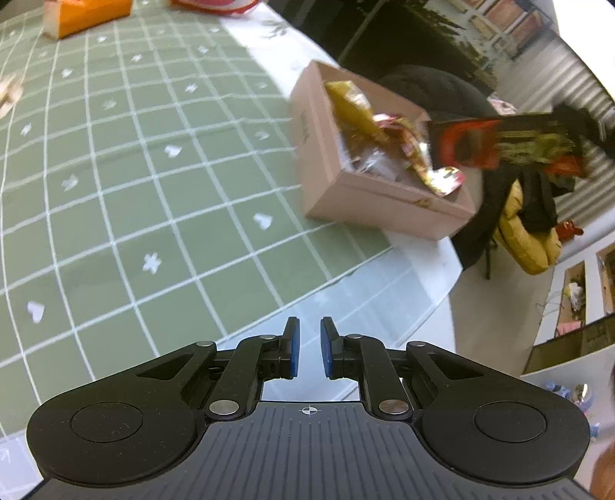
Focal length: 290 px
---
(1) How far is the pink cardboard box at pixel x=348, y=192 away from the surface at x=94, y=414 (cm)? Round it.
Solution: 23
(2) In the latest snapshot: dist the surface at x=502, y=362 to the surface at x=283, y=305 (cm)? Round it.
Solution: 203
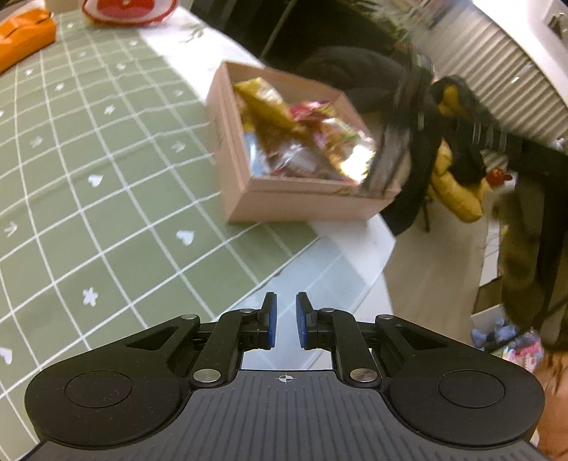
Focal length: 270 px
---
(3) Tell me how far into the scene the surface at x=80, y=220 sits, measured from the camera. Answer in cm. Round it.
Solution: 18
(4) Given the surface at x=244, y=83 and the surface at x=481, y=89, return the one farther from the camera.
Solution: surface at x=481, y=89
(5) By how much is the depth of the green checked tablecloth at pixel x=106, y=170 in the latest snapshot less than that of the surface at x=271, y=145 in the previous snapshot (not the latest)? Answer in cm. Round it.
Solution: 8
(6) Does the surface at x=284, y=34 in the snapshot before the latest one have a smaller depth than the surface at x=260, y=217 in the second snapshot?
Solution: No
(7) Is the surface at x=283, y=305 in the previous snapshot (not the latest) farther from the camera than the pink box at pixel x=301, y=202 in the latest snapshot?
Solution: No
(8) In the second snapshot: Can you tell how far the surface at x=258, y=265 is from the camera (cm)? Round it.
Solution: 24
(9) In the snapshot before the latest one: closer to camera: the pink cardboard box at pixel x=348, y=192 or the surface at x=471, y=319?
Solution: pink cardboard box at pixel x=348, y=192
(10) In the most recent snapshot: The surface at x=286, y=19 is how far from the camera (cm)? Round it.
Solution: 175
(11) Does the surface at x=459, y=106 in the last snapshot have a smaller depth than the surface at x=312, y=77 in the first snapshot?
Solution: No
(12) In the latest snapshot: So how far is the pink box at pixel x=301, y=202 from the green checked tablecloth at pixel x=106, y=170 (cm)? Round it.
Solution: 20
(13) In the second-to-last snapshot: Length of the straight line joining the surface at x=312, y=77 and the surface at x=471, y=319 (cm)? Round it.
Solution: 172
